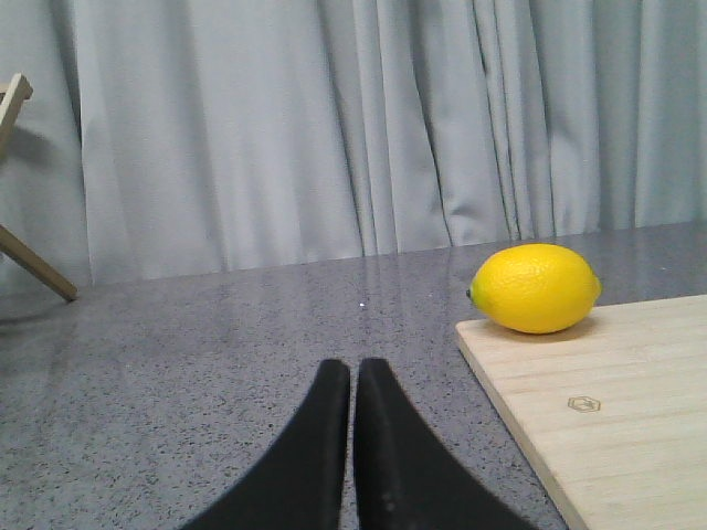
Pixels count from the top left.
[request] Taking depth into account, what's the distance between the spot at x=219, y=125 and the spot at x=517, y=247?
[reply] 0.460 meters.
[request] quick check: the spot at x=219, y=125 or the spot at x=517, y=247 closer to cam?
[reply] The spot at x=517, y=247.
[request] How far from the spot at x=59, y=205 is the spot at x=33, y=358?
[reply] 0.272 meters.
[request] Compute the depth of the spot at x=33, y=358 in camera coordinates.
[reply] 0.504 meters.
